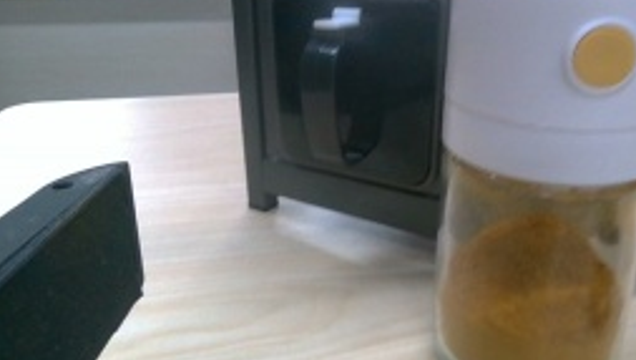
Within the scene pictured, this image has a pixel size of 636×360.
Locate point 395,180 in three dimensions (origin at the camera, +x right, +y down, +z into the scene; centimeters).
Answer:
(4.2, 0.0, 28.9)

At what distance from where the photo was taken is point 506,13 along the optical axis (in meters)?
0.16

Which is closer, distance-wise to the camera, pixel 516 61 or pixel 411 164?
pixel 516 61

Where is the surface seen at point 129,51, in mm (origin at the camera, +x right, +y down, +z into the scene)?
(-527, -361, 1540)

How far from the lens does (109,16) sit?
1.49m

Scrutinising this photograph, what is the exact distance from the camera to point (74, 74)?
5.029 ft

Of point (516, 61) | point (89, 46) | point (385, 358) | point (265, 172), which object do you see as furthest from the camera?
point (89, 46)

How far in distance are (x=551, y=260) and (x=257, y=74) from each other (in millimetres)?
204

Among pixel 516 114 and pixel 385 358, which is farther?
pixel 385 358

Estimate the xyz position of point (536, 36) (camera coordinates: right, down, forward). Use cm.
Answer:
(6.4, -4.2, 15.3)

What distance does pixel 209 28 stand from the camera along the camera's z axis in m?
1.56

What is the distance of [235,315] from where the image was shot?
0.840 feet

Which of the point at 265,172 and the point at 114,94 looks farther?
the point at 114,94

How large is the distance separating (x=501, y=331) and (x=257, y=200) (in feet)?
0.66

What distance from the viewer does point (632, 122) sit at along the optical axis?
0.16 metres

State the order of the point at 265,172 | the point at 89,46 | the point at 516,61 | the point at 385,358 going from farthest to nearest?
the point at 89,46, the point at 265,172, the point at 385,358, the point at 516,61

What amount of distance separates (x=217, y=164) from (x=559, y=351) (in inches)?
12.27

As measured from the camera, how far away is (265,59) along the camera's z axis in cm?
31.4

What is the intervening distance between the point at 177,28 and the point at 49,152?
45.75 inches

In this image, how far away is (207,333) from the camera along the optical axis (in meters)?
0.24

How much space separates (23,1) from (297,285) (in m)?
1.46

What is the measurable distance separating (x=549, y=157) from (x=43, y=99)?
1.62 meters

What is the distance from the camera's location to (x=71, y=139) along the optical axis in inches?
19.30
